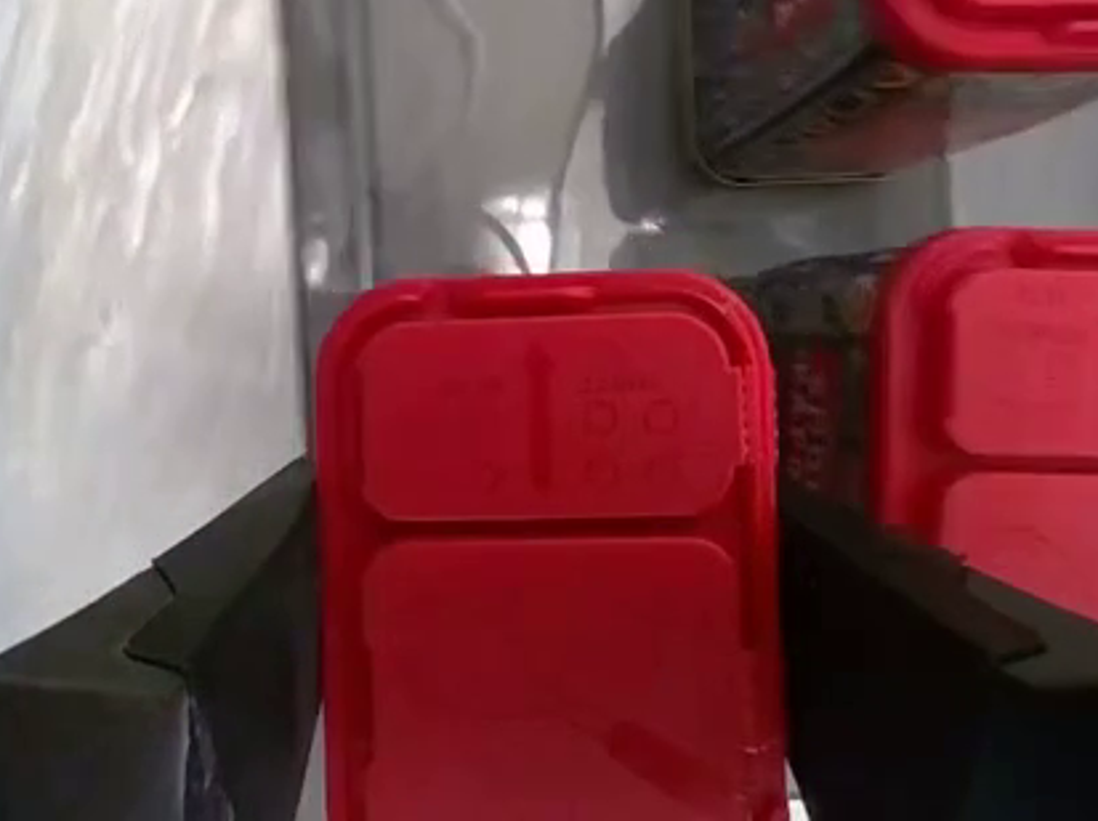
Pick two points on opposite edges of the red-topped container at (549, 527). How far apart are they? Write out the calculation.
Real span ≈ 4.4 cm
Edges: (322, 554), (774, 544)
Apparent span = sqrt((774 - 322)^2 + (554 - 544)^2) = 452 px
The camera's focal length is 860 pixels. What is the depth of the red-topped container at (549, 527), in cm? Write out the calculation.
Depth = focal length * real span / apparent span = 860 * 4.4 / 452 = 8.4 cm
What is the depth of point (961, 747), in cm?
6.4
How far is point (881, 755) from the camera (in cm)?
7.4
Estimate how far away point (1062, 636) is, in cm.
6.3
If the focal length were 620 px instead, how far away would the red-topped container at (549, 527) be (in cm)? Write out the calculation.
Depth = focal length * real span / apparent span = 620 * 4.4 / 452 = 6.0 cm
